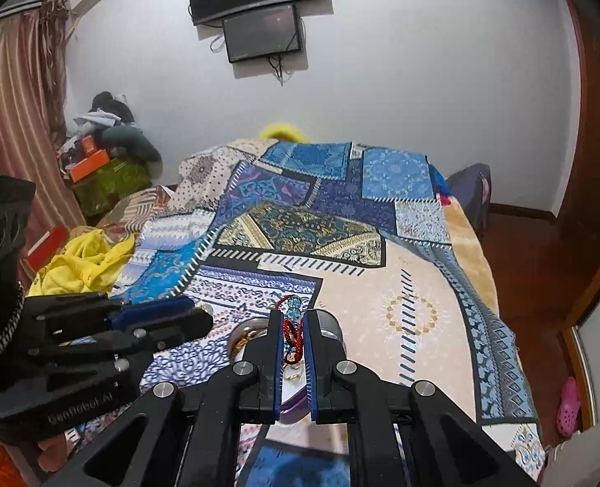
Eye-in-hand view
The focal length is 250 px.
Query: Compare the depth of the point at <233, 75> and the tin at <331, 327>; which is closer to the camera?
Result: Going with the tin at <331, 327>.
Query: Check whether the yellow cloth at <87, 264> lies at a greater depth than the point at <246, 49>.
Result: nope
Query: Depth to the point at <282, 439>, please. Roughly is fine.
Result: Close to 0.15 m.
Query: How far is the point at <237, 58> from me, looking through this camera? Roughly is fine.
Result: Maybe 1.06 m.
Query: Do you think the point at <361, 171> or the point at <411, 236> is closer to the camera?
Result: The point at <411, 236> is nearer the lens.
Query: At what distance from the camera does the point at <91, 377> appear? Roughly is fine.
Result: Roughly 0.07 m from the viewpoint.
